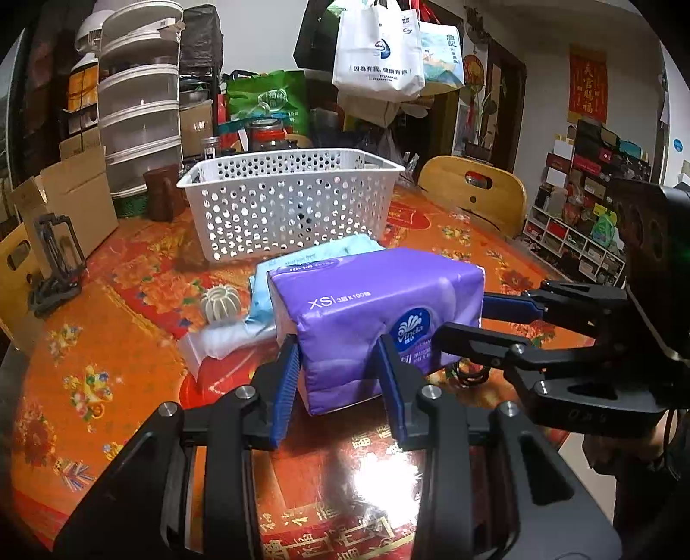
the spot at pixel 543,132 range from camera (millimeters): 2040
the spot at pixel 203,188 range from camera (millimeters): 269
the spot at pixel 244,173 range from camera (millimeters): 454
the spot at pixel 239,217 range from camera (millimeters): 304
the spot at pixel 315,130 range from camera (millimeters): 1170
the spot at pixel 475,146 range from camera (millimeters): 1874
